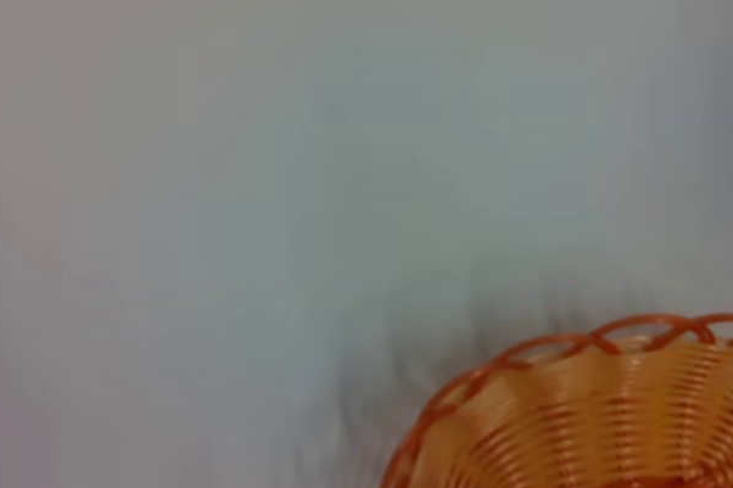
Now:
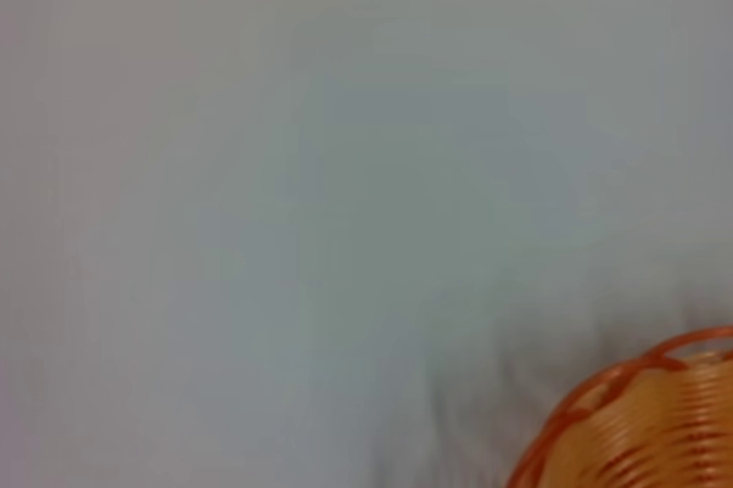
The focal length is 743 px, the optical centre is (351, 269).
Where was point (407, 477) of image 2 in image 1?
[315, 459]
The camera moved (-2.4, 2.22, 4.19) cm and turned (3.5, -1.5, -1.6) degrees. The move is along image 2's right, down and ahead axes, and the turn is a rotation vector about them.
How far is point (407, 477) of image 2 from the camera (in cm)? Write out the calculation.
Match in image 1: (315, 459)
Lens distortion: small
With the camera's turn undone = (315, 459) rotated by (-3.5, 1.5, 1.6) degrees = (328, 507)
Shift in x = 328 - 407 = -79 px
Pixels from centre = 328 - 351 = -23 px
Depth = (focal length * move right - pixels from centre * move ahead) / shift = (743 * (-2.4) - (-23) * 4.19) / (-79) = (-1783.2 - (-96.37)) / (-79) = -1686.83 / (-79) = 21.4 cm
